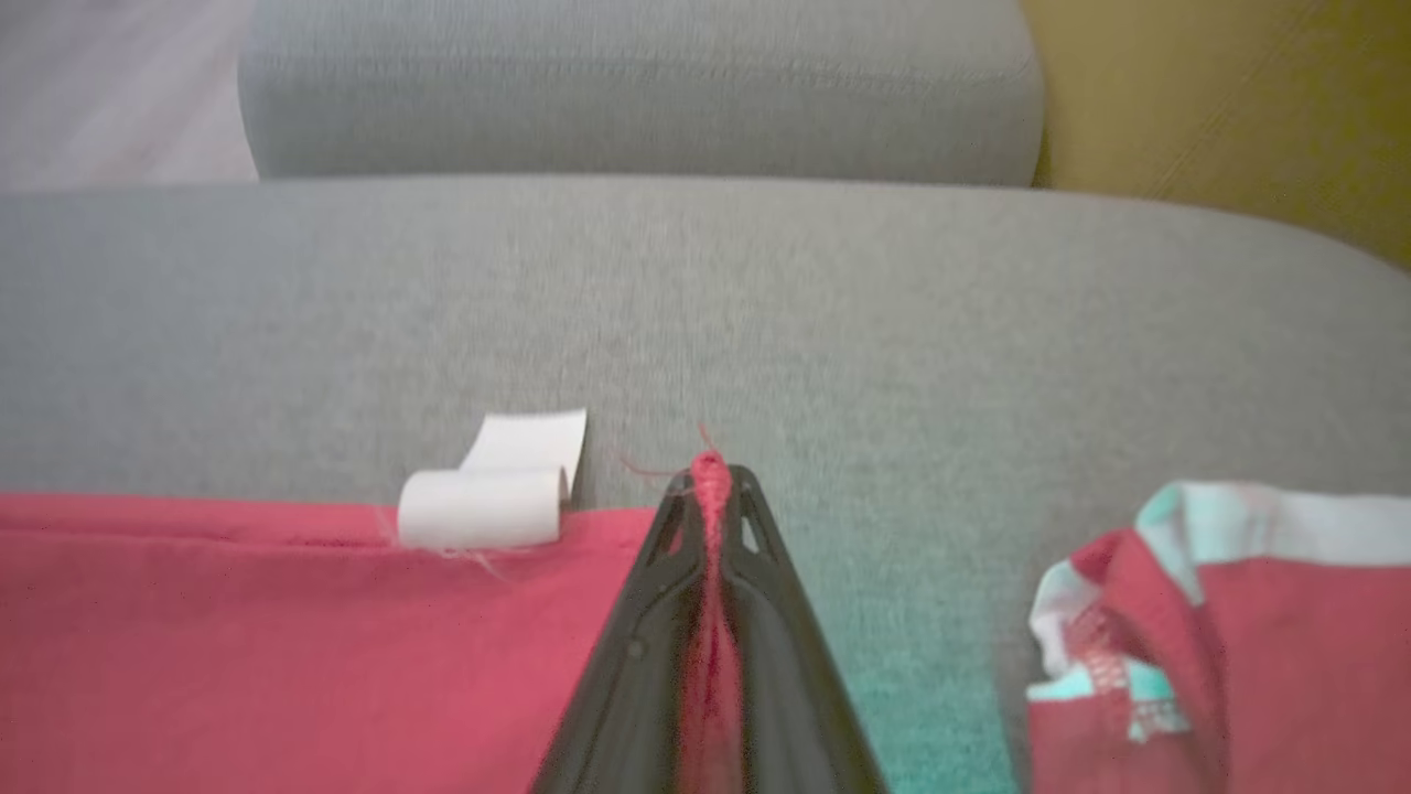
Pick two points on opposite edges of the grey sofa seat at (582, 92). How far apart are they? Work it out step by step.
Actual size ≈ 51.5 cm
Endpoints: (240, 92), (1041, 92)
Apparent size = 1041 − 240 = 801 px
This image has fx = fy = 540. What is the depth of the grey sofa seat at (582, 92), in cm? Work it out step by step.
Distance from the camera = focal length × actual size ÷ apparent size = 540 × 51.5 ÷ 801 = 34.7 cm
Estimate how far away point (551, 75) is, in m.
0.317
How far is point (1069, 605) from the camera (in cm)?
10.7
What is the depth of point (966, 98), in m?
0.331
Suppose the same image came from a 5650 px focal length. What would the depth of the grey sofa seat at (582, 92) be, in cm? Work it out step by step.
Distance from the camera = focal length × actual size ÷ apparent size = 5650 × 51.5 ÷ 801 = 363.3 cm
